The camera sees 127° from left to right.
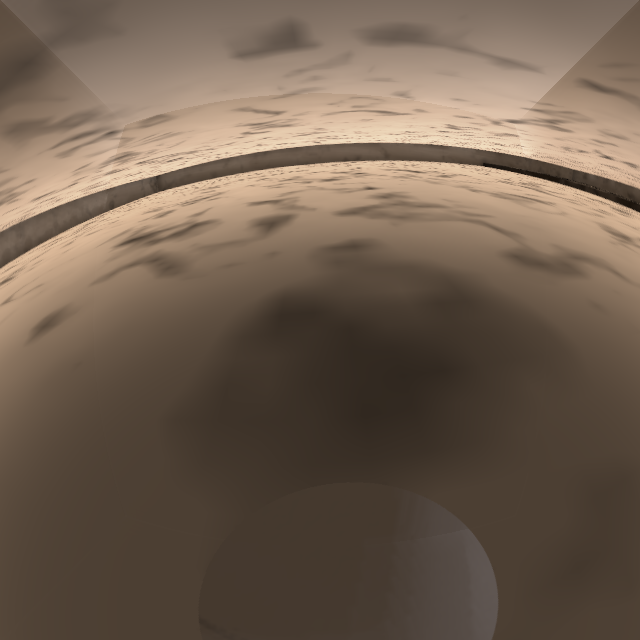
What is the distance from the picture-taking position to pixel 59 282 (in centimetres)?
6.6

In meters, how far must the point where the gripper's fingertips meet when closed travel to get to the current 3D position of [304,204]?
0.04

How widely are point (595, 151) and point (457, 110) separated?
143 mm

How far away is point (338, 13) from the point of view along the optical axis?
28 millimetres

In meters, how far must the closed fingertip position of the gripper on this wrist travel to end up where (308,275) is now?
0.09

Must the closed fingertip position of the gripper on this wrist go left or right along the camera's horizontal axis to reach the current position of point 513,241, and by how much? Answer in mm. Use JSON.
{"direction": "right", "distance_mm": 46}

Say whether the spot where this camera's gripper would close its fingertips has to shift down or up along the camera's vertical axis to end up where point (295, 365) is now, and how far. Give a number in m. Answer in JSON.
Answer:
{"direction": "down", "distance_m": 0.016}

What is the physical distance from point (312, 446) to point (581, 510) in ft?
0.07

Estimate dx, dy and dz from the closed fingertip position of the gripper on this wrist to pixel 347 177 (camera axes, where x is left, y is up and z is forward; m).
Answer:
(-0.021, 0.095, 0.065)

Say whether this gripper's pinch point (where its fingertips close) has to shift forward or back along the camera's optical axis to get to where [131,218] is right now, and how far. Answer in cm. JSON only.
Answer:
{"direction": "forward", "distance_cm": 4.1}

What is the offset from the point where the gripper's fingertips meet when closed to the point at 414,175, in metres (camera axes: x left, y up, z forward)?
(-0.077, 0.105, 0.073)

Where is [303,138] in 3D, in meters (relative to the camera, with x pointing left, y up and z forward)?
(0.022, 0.243, 0.333)

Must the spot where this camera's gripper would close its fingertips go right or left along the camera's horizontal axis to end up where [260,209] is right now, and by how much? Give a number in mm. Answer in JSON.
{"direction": "left", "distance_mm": 22}

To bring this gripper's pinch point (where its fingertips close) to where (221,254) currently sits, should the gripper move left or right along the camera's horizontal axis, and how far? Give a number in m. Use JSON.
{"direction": "left", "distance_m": 0.021}

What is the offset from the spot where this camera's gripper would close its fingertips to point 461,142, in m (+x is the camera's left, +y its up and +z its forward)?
(-0.241, 0.290, 0.253)

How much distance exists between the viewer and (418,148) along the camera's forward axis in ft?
1.89

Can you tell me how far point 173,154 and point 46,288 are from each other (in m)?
0.22

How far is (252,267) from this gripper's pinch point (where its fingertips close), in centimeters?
8.3

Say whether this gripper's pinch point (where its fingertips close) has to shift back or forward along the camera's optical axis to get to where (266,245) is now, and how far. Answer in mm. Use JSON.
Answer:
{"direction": "back", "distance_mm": 71}

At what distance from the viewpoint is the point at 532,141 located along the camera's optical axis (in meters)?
0.18
